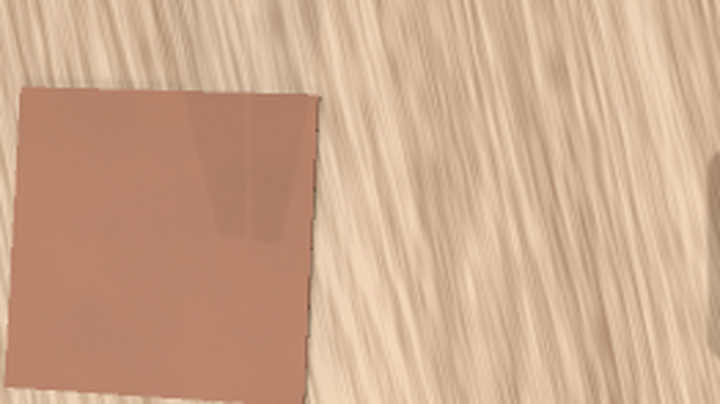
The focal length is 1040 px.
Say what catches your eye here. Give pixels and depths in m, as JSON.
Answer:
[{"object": "tile", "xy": [163, 243], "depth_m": 0.238}]

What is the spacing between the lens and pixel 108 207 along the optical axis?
0.785 feet

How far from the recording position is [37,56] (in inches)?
9.66

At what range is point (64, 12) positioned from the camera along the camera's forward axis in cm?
24.6

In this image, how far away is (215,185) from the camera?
0.238 m

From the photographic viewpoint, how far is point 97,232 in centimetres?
23.9

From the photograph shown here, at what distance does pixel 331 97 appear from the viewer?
0.240 metres
